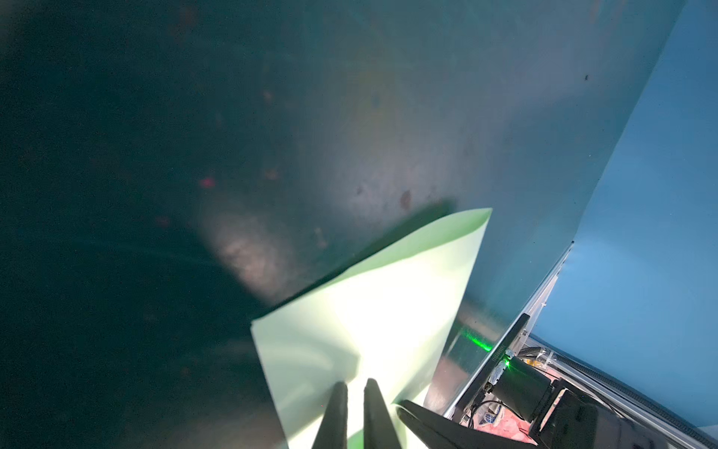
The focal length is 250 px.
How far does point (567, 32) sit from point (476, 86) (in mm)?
72

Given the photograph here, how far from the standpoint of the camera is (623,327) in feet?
1.590

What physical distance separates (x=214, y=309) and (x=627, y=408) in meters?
0.797

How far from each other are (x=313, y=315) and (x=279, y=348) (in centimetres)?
1.1

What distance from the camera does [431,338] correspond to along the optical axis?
14.3cm

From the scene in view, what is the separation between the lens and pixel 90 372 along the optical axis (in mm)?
39

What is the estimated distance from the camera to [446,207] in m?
0.097

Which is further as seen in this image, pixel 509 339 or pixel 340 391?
pixel 509 339

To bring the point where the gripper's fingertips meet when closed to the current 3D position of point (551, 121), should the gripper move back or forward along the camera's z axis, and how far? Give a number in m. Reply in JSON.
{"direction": "forward", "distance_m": 0.047}

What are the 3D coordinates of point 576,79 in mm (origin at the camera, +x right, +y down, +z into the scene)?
(123, -83, 140)

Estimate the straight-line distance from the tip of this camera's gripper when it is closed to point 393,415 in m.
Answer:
0.078

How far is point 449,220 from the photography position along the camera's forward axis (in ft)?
0.324

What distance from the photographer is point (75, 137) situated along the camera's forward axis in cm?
2.9

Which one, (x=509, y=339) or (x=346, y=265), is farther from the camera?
(x=509, y=339)

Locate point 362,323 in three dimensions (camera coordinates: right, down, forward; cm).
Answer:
(0.2, 2.8, 8.7)

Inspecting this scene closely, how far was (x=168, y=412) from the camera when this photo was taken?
0.051m

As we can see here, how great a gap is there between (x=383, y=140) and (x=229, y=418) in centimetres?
7.5

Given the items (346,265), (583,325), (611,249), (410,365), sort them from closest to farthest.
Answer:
(346,265), (410,365), (611,249), (583,325)

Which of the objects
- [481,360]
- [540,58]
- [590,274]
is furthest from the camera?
[590,274]

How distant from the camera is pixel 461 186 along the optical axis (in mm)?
99

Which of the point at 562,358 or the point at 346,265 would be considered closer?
the point at 346,265

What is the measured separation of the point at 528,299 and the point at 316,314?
1.377 ft

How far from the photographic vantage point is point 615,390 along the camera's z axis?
52.9 centimetres

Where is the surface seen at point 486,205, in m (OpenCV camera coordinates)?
(0.066, -0.015, 0.127)

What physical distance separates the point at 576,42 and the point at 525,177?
0.061 metres

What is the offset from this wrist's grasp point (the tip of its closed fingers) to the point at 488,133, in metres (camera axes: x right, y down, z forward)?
(0.051, -0.088, 0.001)

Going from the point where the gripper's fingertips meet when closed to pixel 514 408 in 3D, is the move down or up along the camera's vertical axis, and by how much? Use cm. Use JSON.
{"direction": "down", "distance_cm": 16.9}
